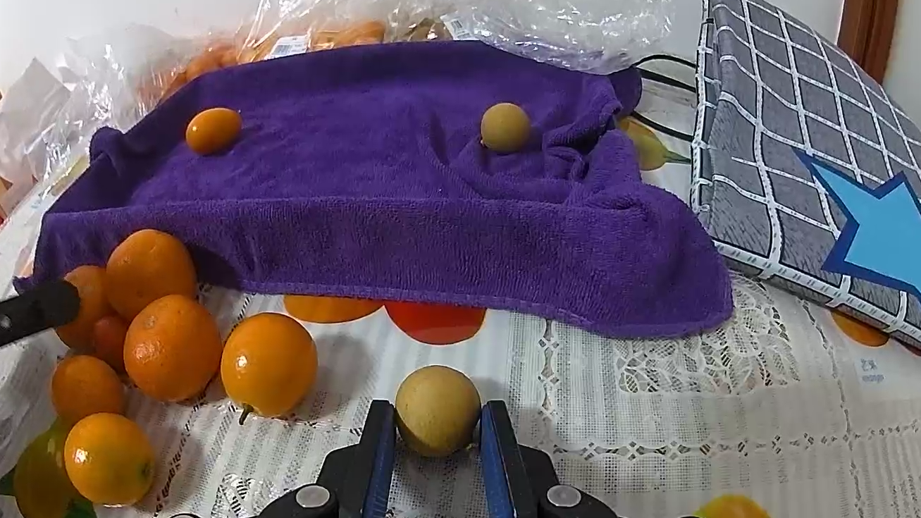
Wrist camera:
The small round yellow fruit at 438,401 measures 2 cm across.
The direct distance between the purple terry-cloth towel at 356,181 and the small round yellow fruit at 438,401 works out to 14 cm.
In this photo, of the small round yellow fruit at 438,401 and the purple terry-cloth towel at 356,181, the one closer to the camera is the small round yellow fruit.
